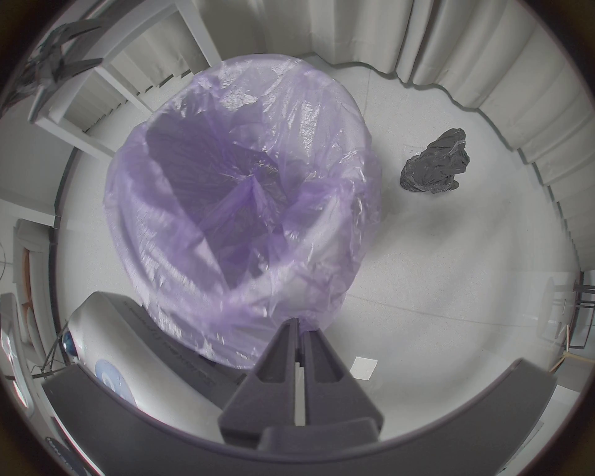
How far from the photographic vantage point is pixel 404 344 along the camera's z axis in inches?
9.98

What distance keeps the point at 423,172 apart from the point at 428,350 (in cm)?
36.4

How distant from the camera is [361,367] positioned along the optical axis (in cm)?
25.9

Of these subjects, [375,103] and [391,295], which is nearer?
[391,295]

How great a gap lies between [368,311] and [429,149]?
0.311 metres

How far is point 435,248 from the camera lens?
27.0 centimetres

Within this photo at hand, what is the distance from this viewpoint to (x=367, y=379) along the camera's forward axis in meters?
0.252

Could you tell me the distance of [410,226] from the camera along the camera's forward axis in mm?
283

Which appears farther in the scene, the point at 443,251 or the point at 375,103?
the point at 375,103

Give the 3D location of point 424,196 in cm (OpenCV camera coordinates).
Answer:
(27.7, -9.3, 28.6)

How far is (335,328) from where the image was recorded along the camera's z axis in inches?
10.97

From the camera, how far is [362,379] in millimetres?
254

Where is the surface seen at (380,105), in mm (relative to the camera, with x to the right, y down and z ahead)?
(233, -370, 333)

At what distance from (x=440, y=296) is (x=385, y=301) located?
0.443ft

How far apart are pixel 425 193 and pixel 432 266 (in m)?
0.157

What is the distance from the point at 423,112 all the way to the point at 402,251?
1.396ft

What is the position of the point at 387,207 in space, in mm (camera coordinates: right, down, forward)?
(185, -65, 299)

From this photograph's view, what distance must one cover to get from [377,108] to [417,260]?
403mm

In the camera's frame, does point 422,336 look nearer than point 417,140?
Yes

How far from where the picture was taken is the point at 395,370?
0.810 feet

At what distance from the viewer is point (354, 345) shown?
10.58 inches
